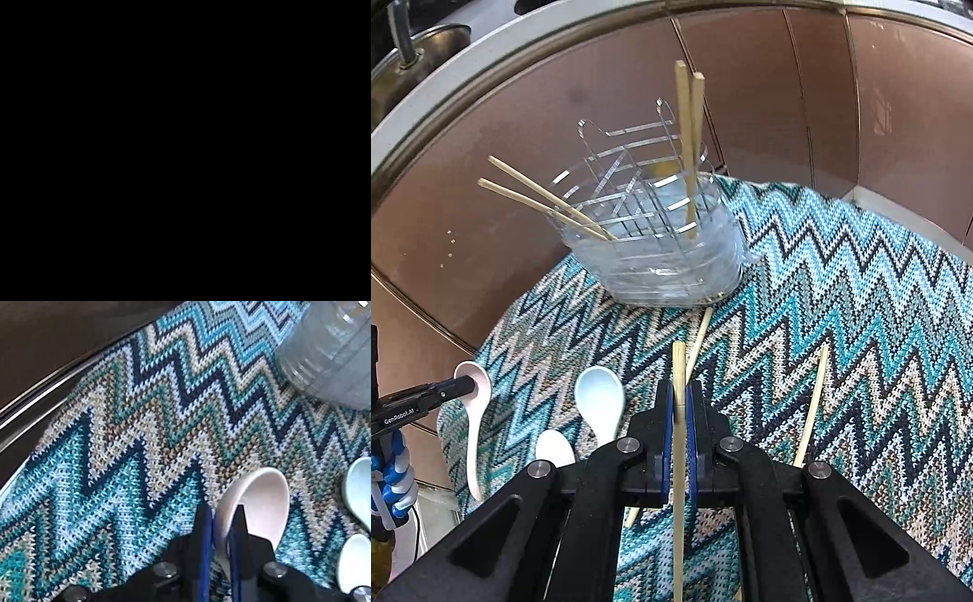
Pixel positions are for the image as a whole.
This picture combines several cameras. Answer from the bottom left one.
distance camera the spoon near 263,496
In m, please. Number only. 0.139
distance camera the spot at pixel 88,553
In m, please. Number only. 0.148
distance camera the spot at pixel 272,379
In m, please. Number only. 0.261
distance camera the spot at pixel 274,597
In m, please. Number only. 0.071
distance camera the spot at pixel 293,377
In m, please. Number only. 0.256
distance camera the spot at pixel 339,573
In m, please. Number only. 0.167
